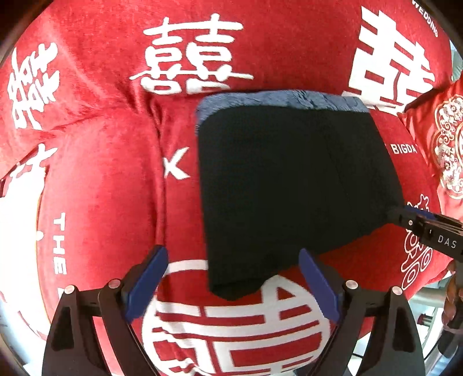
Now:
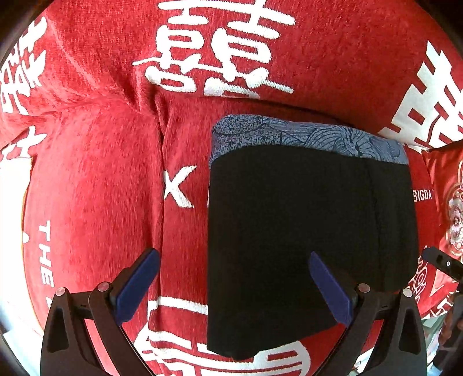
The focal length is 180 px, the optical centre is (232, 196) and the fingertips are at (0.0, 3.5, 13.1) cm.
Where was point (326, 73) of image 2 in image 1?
[276, 57]
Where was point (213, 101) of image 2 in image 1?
[196, 100]
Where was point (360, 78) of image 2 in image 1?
[306, 54]
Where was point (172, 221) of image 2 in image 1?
[173, 193]
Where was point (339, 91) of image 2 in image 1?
[291, 68]
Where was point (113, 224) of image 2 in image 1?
[122, 203]
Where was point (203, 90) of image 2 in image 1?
[186, 90]
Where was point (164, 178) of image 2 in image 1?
[164, 163]
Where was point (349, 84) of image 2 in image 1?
[298, 61]
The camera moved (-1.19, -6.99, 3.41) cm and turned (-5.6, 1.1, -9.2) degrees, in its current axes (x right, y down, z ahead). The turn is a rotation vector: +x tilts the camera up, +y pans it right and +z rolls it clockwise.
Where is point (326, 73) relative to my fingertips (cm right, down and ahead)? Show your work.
In image 1: (276, 57)
Lens distortion: too large to triangulate
Estimated depth ≈ 14.4 cm
Right of the camera ≈ 10.5 cm
Down from the camera ≈ -13.7 cm
Offset = (right, down, depth) - fingertips = (10.5, -13.7, 14.4) - (0.0, 3.5, 13.1) = (10.5, -17.2, 1.3) cm
Between the fingers? no
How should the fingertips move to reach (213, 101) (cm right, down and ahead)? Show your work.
In image 1: (196, 100)
Lens distortion: too large to triangulate
Estimated depth ≈ 22.3 cm
Right of the camera ≈ -2.6 cm
Down from the camera ≈ -13.1 cm
Offset = (right, down, depth) - fingertips = (-2.6, -13.1, 22.3) - (0.0, 3.5, 13.1) = (-2.6, -16.6, 9.2) cm
Between the fingers? no
